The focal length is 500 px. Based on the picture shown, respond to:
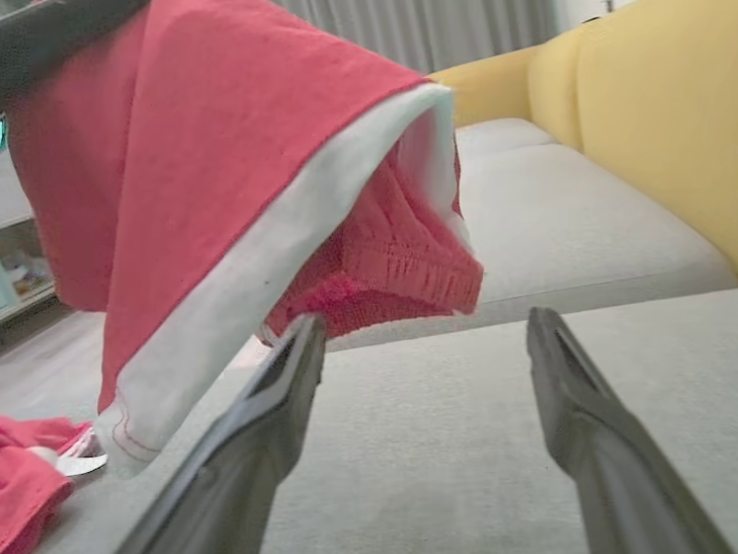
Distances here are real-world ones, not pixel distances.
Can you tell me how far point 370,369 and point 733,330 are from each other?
11.16 inches

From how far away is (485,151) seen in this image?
1.61 metres

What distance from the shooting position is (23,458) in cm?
37.5

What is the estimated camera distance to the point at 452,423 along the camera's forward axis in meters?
0.32

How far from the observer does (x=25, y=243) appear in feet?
8.63

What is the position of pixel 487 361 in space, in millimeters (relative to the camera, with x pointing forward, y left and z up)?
(389, -94, -67)

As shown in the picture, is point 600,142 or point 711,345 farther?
point 600,142

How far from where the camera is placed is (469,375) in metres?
0.38

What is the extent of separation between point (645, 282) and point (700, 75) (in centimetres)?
30.7

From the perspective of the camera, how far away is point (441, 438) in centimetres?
31.3

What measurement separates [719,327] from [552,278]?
25.6 cm

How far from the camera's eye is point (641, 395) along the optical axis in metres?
0.30

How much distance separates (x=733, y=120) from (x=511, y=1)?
10.462ft

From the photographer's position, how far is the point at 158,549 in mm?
70

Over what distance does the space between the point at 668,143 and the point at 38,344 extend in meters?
2.38

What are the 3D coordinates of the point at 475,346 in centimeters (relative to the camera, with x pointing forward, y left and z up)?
(42.0, -9.1, -6.0)

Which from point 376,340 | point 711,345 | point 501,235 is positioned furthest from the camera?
point 501,235

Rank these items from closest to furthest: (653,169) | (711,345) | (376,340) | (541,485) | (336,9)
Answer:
(541,485) → (711,345) → (376,340) → (653,169) → (336,9)

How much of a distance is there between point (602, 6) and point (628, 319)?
2.21 m

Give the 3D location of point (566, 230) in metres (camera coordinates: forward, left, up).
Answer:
(0.679, -0.276, 0.065)

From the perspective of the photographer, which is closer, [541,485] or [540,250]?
[541,485]

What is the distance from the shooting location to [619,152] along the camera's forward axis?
1073 millimetres

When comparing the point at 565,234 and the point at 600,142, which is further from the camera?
the point at 600,142
